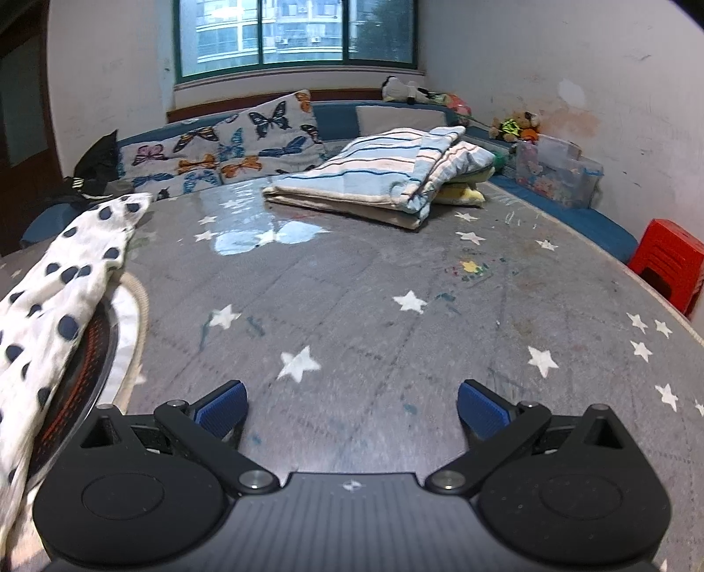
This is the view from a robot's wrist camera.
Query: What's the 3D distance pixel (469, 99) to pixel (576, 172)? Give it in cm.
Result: 121.5 cm
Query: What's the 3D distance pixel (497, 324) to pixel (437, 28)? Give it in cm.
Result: 297.0 cm
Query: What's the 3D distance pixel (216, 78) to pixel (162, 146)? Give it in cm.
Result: 95.1 cm
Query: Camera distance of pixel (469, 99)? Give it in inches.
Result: 78.4 in
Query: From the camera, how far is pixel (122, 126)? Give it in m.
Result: 1.445 m
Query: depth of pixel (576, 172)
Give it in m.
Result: 1.200 m
